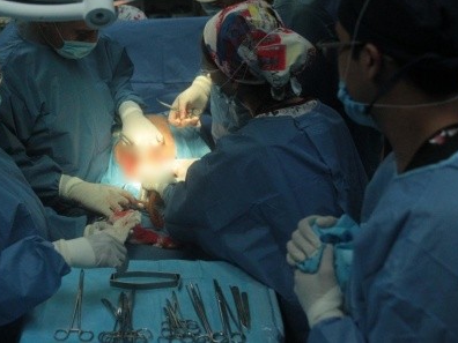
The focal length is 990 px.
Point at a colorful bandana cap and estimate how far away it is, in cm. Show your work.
Position in the image: (257, 45)
Opposite edges: (207, 22), (303, 68)
Span in the image = sqrt((303 - 207)**2 + (68 - 22)**2) = 106 px
Physical span ~ 27.4 cm
Depth = focal length * physical span / span in the image = 990 * 27.4 / 106 = 255.9 cm
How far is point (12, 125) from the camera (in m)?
2.928
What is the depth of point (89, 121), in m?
3.156
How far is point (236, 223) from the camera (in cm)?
249.8
